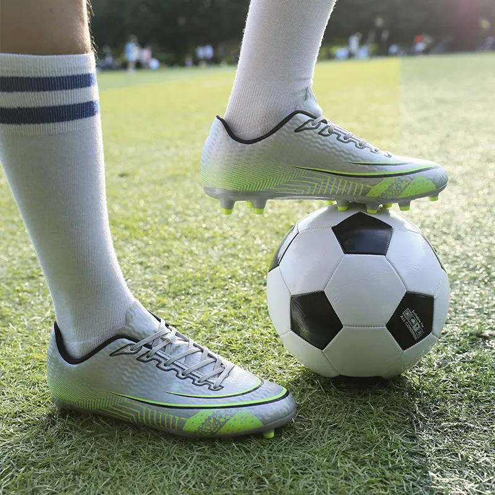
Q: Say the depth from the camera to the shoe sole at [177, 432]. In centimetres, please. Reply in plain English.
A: It's about 100.2 centimeters away.
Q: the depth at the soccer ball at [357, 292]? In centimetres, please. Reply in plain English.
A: Estimated at 107.8 centimeters.
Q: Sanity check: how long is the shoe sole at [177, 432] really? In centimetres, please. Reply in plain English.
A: About 25.1 centimeters.
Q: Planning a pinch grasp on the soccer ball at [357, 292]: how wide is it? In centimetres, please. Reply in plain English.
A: 21.8 centimeters
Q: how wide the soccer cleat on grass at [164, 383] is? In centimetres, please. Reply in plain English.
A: Best guess: 10.9 centimeters.
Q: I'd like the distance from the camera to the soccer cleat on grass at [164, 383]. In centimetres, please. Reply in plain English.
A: Around 101.4 centimeters.
